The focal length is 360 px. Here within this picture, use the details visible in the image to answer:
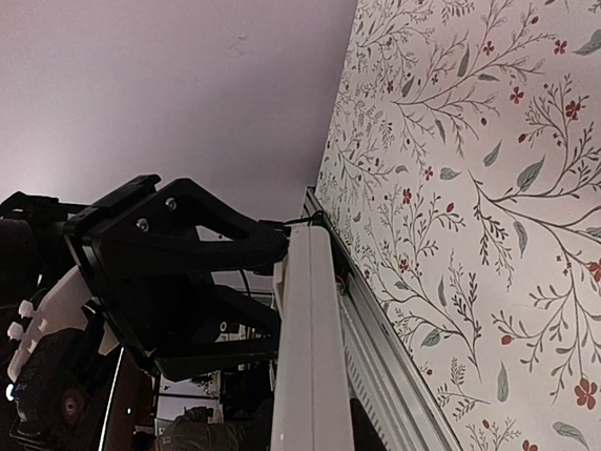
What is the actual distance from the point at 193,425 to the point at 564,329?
9.765 feet

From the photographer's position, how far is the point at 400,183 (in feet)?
1.326

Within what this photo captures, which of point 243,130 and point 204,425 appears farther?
point 204,425

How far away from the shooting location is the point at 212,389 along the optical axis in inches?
144.58

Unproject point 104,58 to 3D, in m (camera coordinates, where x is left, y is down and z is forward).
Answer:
(0.399, -0.339, 0.601)

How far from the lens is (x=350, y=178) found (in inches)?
22.17

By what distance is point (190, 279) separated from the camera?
20.1 centimetres

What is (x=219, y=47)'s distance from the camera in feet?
2.087

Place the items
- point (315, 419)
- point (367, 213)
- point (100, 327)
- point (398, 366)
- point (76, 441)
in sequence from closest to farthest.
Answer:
1. point (315, 419)
2. point (76, 441)
3. point (100, 327)
4. point (398, 366)
5. point (367, 213)

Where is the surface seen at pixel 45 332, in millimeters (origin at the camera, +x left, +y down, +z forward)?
(112, 47, 126)

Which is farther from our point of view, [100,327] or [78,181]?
[78,181]

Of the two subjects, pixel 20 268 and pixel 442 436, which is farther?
pixel 442 436

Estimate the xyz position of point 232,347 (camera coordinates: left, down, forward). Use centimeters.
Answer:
(3.3, 6.0, 16.7)

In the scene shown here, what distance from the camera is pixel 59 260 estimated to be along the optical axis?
187 mm

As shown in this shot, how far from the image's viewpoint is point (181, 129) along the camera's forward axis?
2.304ft

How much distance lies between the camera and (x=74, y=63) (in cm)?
59.0

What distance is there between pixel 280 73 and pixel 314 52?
0.081 meters

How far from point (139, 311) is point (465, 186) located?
26.9cm

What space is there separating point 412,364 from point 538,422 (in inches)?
6.58

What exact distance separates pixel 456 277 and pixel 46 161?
83.4 cm

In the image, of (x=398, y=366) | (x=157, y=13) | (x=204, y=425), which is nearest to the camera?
(x=398, y=366)

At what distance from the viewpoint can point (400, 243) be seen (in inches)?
15.37

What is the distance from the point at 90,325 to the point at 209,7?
2.152 feet
